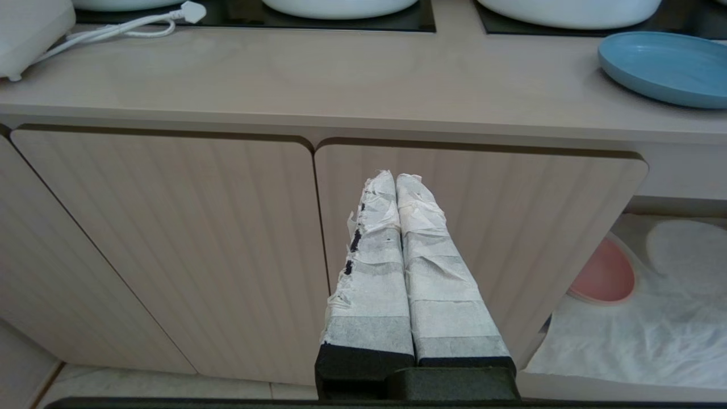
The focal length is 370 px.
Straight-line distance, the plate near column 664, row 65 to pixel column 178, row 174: 0.697 meters.
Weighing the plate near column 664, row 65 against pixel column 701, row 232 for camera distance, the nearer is the plate near column 664, row 65.
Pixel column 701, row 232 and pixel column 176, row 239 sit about 1.124 meters from each other.
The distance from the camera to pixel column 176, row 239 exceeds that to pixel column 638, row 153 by 0.171 meters.
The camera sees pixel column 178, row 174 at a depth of 0.502 meters.
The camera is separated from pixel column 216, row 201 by 0.535 meters.
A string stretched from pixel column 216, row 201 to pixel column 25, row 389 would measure 1.094 meters.
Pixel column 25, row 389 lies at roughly 1.076 meters from the camera.
